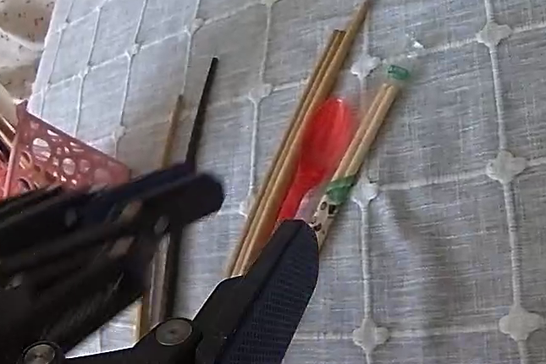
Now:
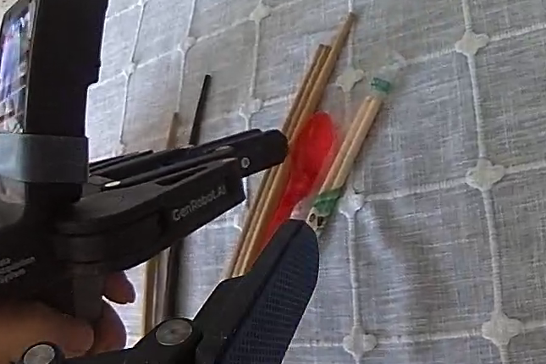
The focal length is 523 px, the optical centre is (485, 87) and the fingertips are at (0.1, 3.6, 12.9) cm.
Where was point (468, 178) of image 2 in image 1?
[488, 169]
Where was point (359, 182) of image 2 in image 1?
[374, 171]
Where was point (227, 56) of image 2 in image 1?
[237, 39]
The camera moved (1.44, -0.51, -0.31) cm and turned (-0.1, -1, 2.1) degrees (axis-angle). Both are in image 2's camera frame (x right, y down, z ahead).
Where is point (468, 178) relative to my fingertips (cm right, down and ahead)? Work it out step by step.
In image 1: (488, 169)
Lens distortion: small
With the camera's turn undone = (488, 169) rotated by (0.1, 1, -2.1) degrees = (500, 168)
Shift in x = 500 - 468 = 32 px
Pixels from centre = 500 - 485 = 15 px
Depth = (focal length * move right - pixels from centre * move ahead) / shift = (523 * 1.44 - 15 * (-0.31)) / 32 = (753.12 - (-4.65)) / 32 = 757.77 / 32 = 23.7 cm
Right of the camera = (x - centre x) * depth / focal length = (468 - 485) * 23.7 / 523 = -0.8 cm
Down from the camera = (y - centre y) * depth / focal length = (178 - 87) * 23.7 / 523 = 4.1 cm
Offset = (right, down, depth) - fingertips = (-0.8, 4.1, 23.7) - (0.1, 3.6, 12.9) = (-0.9, 0.5, 10.8) cm
Between the fingers? no
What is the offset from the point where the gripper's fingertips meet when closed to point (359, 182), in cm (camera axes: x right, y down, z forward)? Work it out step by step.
In image 1: (374, 171)
Lens distortion: small
With the camera's turn undone = (374, 171) rotated by (0.1, 1, -2.1) degrees = (387, 174)
Shift in x = 387 - 359 = 28 px
Pixels from centre = 387 - 485 = -98 px
Depth = (focal length * move right - pixels from centre * move ahead) / shift = (523 * 1.44 - (-98) * (-0.31)) / 28 = (753.12 - 30.38) / 28 = 722.74 / 28 = 25.8 cm
Right of the camera ~ -6.4 cm
Down from the camera ~ 4.8 cm
Offset = (right, down, depth) - fingertips = (-6.4, 4.8, 25.8) - (0.1, 3.6, 12.9) = (-6.5, 1.2, 12.9) cm
Between the fingers? no
